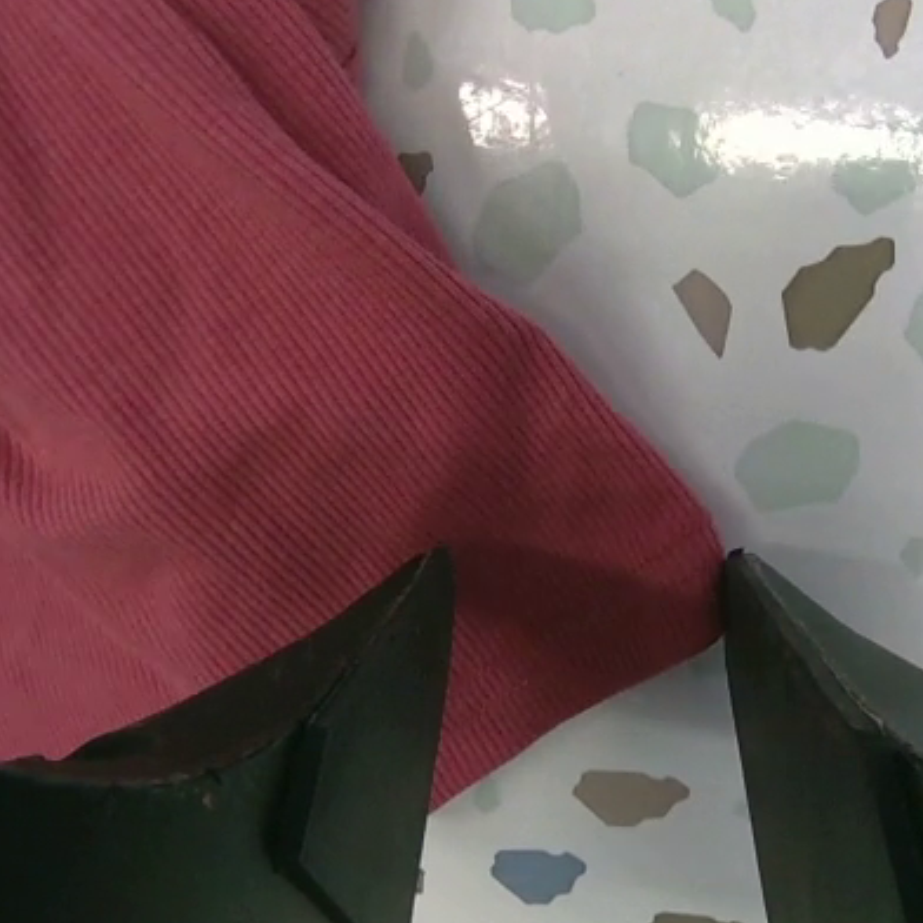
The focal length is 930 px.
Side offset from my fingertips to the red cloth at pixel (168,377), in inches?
Looks like 2.5in to the left.
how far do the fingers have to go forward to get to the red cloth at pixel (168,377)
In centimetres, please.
Still 1.9cm.
